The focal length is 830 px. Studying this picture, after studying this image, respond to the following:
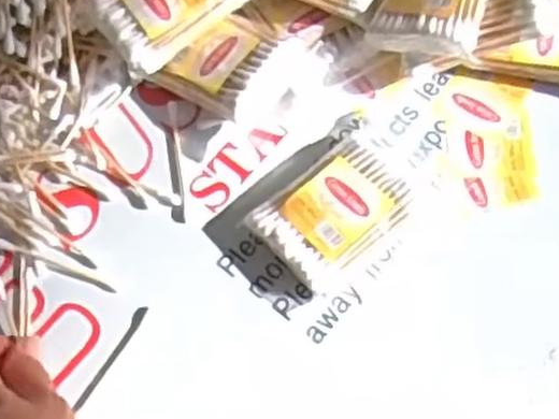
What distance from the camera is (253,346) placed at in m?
0.402

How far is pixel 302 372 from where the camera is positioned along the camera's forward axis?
39.6 centimetres

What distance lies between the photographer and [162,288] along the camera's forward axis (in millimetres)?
415

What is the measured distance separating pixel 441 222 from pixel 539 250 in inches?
1.95

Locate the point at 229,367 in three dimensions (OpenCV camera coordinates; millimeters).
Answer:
(-24, 76, 400)

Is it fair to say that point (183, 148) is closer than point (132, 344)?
No

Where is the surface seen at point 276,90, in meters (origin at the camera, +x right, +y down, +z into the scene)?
(-0.001, -0.063, 0.438)

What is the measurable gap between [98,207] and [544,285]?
0.230 m

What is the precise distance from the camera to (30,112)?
458 millimetres

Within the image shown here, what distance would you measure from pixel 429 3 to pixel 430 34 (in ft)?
0.060

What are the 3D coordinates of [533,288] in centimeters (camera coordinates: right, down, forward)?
(12.3, 3.8, 40.0)

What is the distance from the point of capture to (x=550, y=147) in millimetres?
428

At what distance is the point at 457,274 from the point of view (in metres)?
0.406

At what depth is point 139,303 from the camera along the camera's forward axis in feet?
1.356

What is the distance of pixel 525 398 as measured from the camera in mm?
380

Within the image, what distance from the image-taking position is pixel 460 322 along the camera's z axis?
0.396 meters

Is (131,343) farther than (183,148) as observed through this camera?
No

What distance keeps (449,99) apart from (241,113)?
0.372 feet

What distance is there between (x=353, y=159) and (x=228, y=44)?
0.307 feet

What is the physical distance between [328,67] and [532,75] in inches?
4.26
